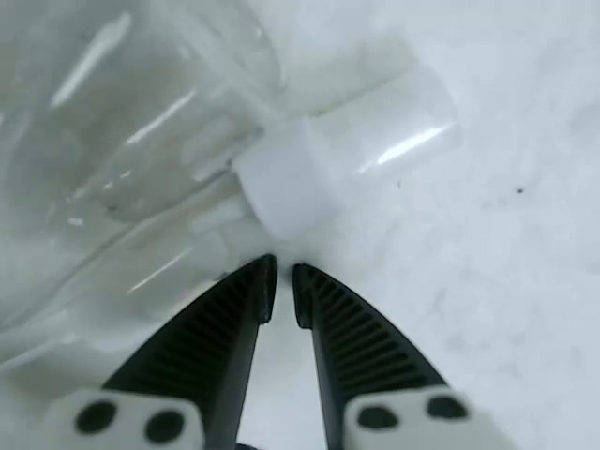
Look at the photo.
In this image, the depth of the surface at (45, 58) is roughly 4.2 in.
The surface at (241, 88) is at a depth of 4.5 in.
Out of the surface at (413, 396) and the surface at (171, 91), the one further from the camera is the surface at (171, 91).
